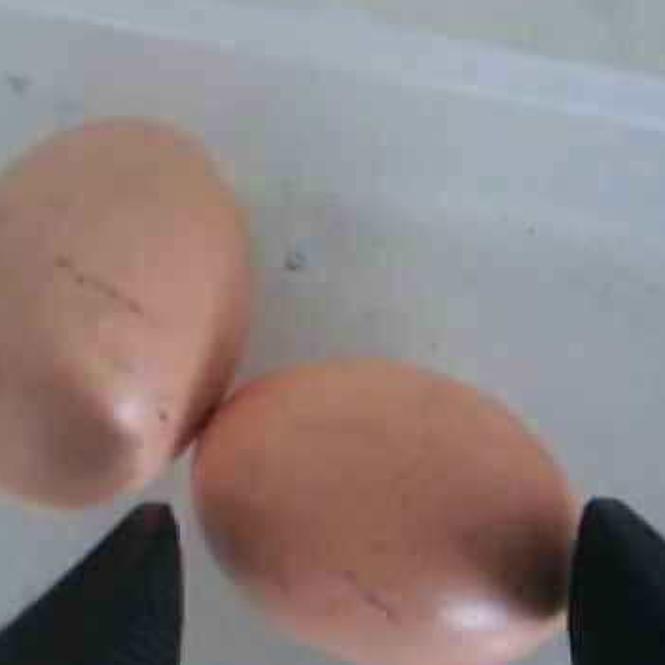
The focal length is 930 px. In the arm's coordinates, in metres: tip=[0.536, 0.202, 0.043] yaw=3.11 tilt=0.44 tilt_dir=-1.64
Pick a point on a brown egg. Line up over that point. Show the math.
Brown egg: at (383, 510)
Going straight down, the gripper lands at: (379, 568)
Offset right in the picture ≈ 0.000 m
Offset up in the picture ≈ 0.008 m
Picture right, in the arm's axes = (cos(yaw), sin(yaw)) = (cos(3.11), sin(3.11)) = (-1.000, 0.032)
Picture up, in the arm's axes = (-sin(yaw), cos(yaw)) = (-0.032, -1.000)
Move = offset right × picture right + offset up × picture up = 0.000 × (-1.000, 0.032) + 0.008 × (-0.032, -1.000) = (0.000, -0.008) m
Target = tip + move = (0.536, 0.202) + (0.000, -0.008) = (0.536, 0.194) m
Distance to move = √(0.000² + (-0.008)²) = 0.008 m
Lined up before moving (within 0.02 m)? 0.008 < 0.02, so yes
